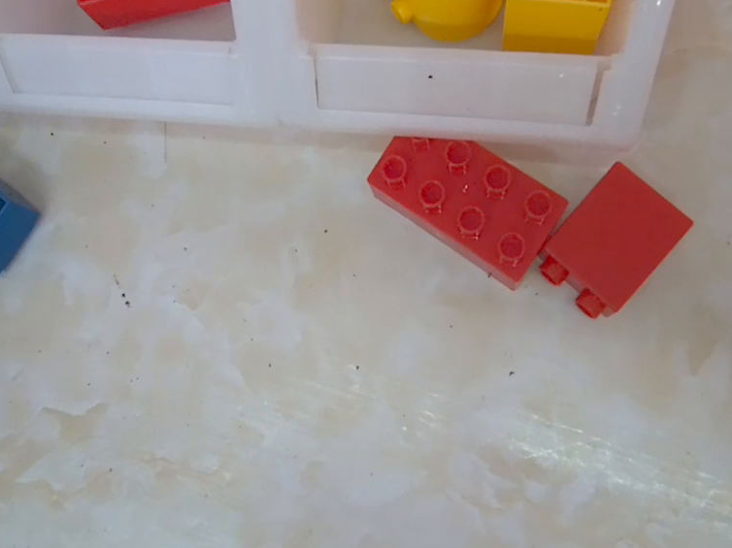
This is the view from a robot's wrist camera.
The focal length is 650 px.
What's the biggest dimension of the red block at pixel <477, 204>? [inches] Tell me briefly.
The object referred to as the red block at pixel <477, 204> is roughly 2.5 inches long.
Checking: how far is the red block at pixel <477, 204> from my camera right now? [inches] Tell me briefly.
The distance from the camera to the red block at pixel <477, 204> is 9.0 inches.
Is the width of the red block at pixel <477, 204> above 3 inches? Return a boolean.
false
